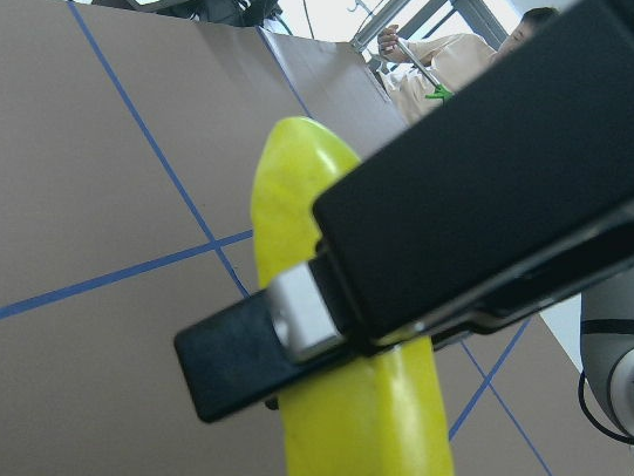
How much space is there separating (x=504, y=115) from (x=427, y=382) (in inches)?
2.65

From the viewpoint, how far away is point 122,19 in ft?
2.658

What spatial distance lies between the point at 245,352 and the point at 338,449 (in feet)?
0.104

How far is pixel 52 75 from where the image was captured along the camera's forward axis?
65.9 centimetres

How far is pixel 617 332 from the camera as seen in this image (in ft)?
1.623

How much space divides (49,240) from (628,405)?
1.827 ft

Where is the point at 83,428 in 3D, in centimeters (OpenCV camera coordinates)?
(-20.1, 16.4, 47.0)

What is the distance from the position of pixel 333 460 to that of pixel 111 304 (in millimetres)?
475

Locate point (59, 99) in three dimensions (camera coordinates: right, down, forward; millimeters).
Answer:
(-304, -164, 649)

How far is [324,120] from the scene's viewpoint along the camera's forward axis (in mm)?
1072

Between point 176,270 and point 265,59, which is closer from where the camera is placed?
point 176,270

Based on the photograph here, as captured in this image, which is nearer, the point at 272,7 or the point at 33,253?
the point at 33,253

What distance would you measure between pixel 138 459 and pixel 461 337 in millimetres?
419

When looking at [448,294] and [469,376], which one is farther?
[469,376]

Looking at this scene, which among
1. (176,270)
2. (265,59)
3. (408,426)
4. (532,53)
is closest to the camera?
(532,53)

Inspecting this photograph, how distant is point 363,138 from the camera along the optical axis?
115.0cm

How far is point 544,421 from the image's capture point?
40.33 inches

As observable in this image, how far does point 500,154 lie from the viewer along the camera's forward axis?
0.305 ft

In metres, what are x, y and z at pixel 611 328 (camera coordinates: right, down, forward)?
(0.274, 0.085, 0.500)

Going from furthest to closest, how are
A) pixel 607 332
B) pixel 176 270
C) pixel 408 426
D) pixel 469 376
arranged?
pixel 469 376 → pixel 176 270 → pixel 607 332 → pixel 408 426

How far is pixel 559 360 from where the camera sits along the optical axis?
4.025ft

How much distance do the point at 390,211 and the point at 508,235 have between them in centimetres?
2.1

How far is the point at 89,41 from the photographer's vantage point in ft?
2.420
